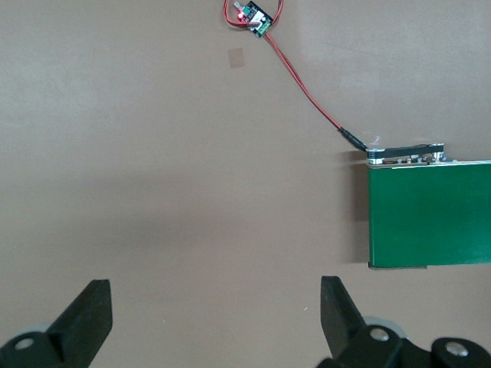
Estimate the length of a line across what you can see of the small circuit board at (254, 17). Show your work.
Actual size ~ 6.5 cm
Opposite edges: (236, 2), (267, 29)
Size in the image = sqrt((267 - 236)**2 + (29 - 2)**2) = 41 px
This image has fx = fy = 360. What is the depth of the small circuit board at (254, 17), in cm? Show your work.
Depth = focal length * actual size / size in the image = 360 * 6.5 / 41 = 57.1 cm
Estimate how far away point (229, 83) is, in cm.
57.2
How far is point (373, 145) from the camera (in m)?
0.570
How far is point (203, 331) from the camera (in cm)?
62.4
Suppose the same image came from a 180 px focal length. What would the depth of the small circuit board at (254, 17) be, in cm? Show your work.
Depth = focal length * actual size / size in the image = 180 * 6.5 / 41 = 28.5 cm
